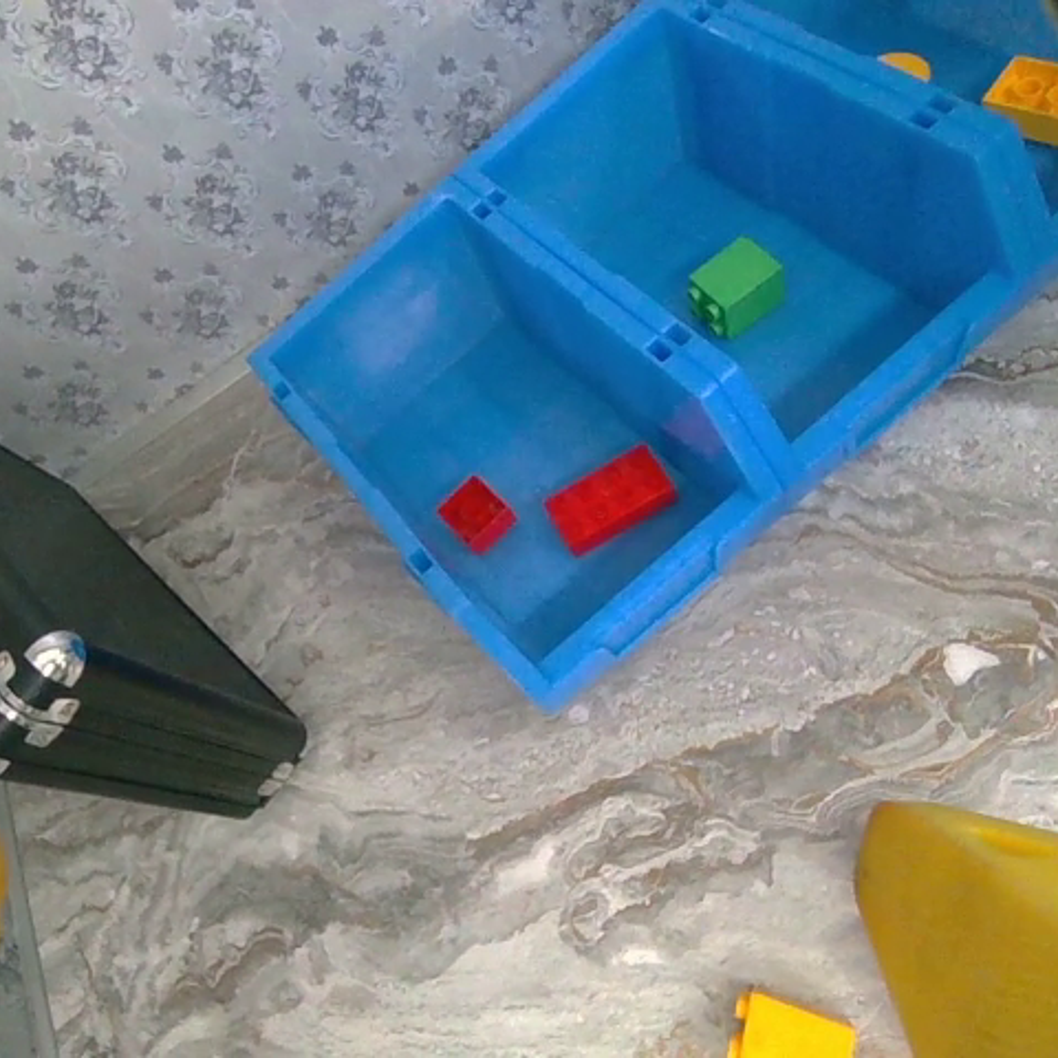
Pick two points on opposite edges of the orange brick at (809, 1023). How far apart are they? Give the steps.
True span ~ 4.1 cm
Edge pixels: (739, 1023), (849, 1023)
Span in pixels = 849 - 739 = 110 px
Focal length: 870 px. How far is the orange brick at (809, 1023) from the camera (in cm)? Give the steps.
Distance from the camera = focal length * true span / span in pixels = 870 * 4.1 / 110 = 32.4 cm
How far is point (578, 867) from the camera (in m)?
0.42
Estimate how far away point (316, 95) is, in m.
0.54
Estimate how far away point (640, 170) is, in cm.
53.2
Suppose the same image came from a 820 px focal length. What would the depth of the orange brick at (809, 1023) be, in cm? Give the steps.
Distance from the camera = focal length * true span / span in pixels = 820 * 4.1 / 110 = 30.6 cm
